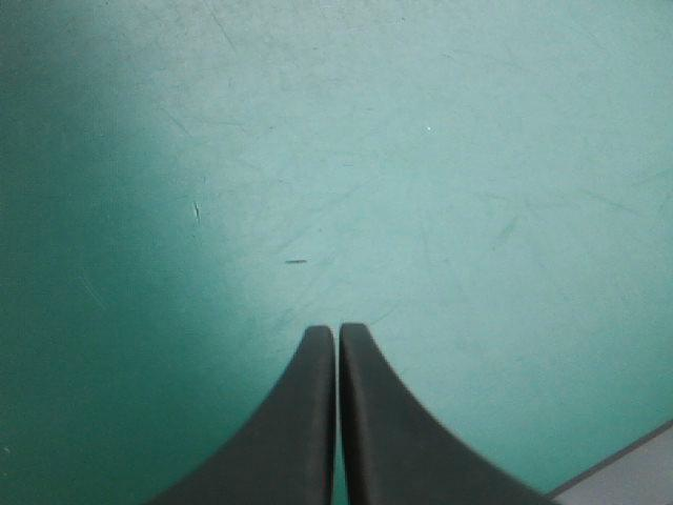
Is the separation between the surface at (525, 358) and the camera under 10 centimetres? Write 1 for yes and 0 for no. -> 0
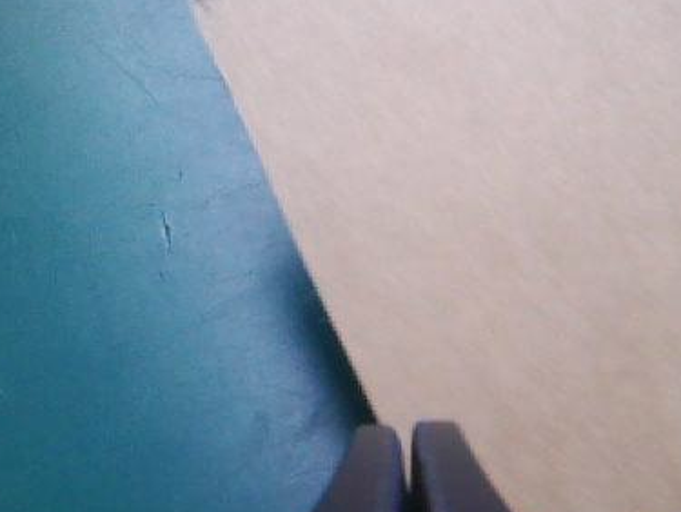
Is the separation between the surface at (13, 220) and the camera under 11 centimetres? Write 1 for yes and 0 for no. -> 0
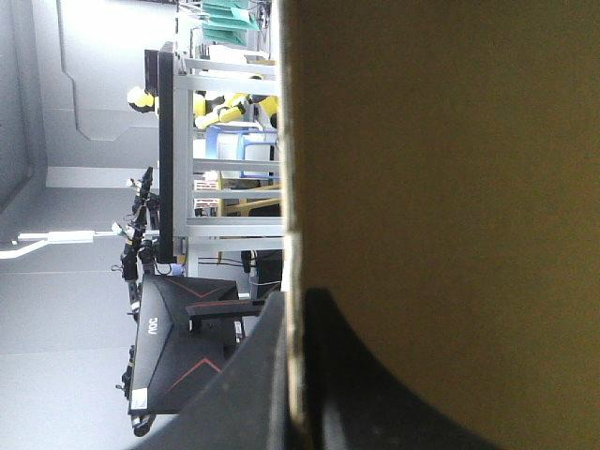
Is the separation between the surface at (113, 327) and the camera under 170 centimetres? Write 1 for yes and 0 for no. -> 0
